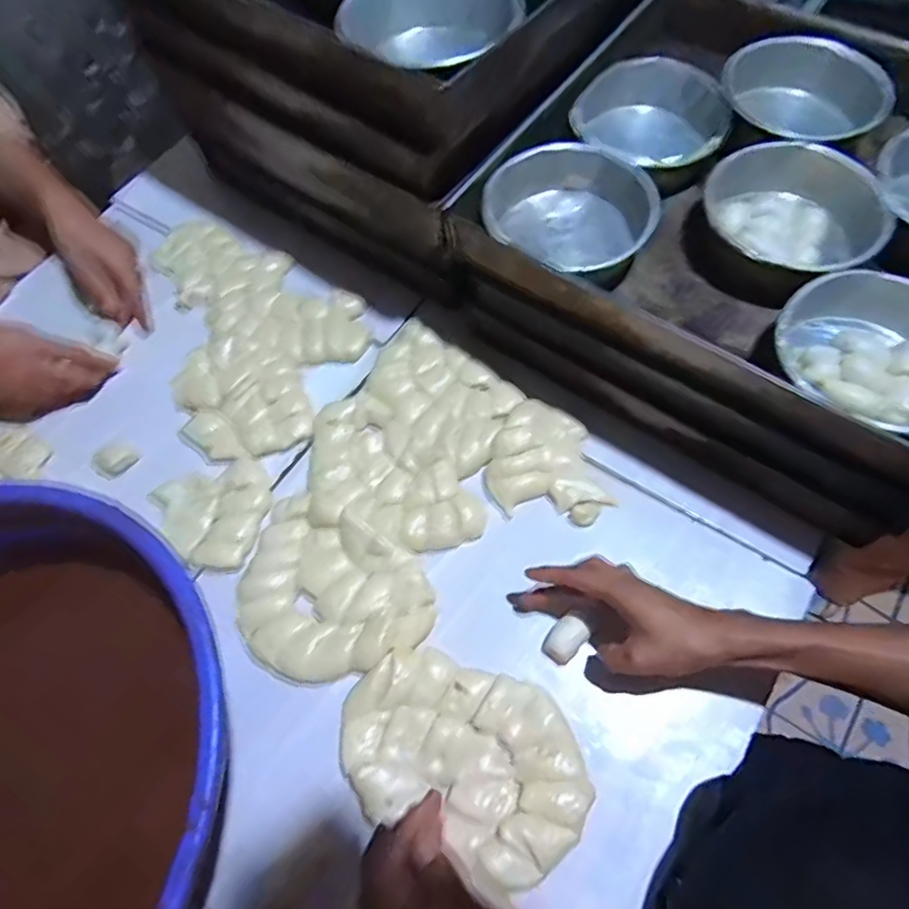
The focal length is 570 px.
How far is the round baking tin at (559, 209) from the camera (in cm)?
55.2
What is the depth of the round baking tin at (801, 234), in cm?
52.3
